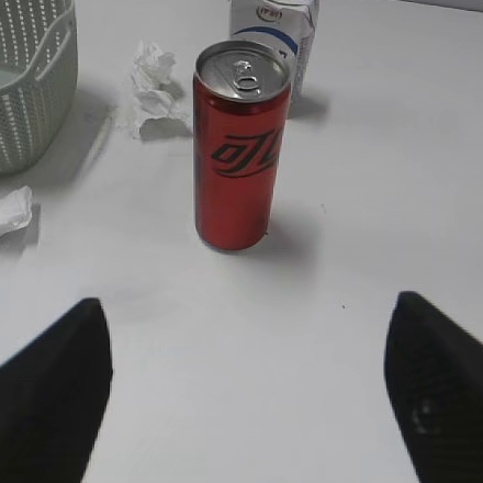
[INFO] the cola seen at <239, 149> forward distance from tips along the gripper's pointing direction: 0.200 metres
